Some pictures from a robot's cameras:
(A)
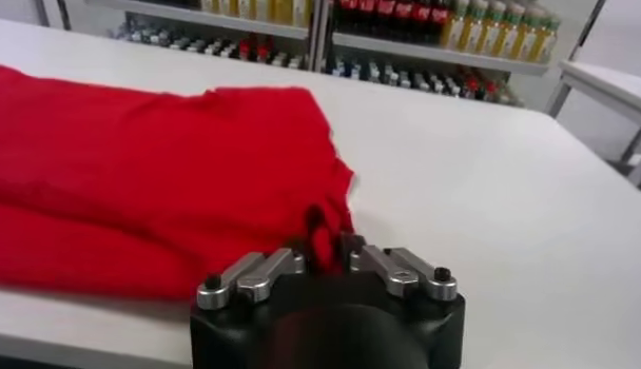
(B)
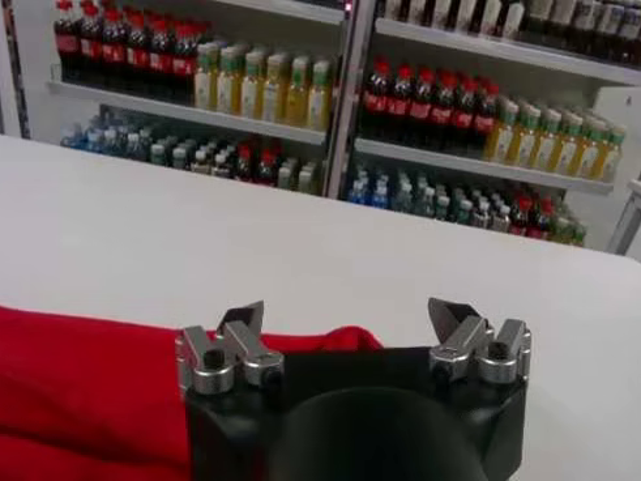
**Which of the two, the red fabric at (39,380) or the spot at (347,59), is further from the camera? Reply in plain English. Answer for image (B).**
It's the spot at (347,59).

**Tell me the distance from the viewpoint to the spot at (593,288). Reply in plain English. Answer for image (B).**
0.520m.

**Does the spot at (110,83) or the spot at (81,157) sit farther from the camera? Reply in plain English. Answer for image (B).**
Looks like the spot at (110,83).

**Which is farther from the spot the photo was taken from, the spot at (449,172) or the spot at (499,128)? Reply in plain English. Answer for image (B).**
It's the spot at (449,172).

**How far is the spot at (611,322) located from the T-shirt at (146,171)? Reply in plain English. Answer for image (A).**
Around 0.427m, point to point.

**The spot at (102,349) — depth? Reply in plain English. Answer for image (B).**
Around 0.319m.

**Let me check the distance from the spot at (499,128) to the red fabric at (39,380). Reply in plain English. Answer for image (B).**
Estimated: 1.389m.

